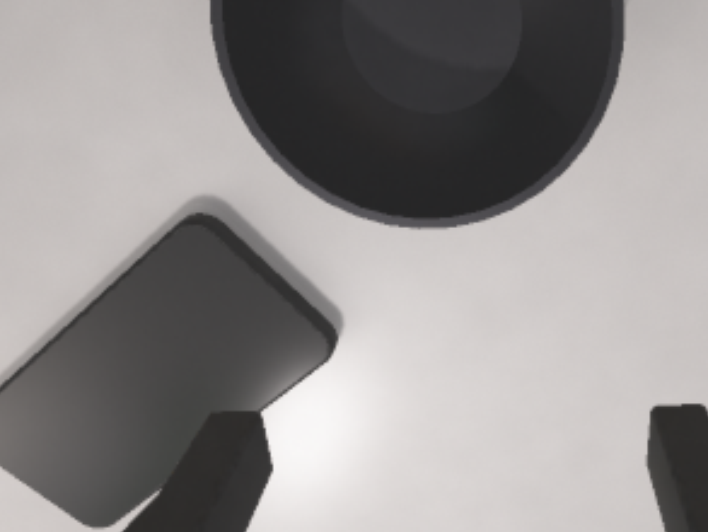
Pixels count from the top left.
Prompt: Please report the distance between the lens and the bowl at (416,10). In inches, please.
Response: 7.6

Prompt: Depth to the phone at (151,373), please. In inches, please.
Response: 10.5

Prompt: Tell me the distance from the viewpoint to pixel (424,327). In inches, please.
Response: 9.6

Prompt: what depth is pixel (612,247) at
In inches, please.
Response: 8.5

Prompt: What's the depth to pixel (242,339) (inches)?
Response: 9.9

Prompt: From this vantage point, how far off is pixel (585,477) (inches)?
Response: 10.3

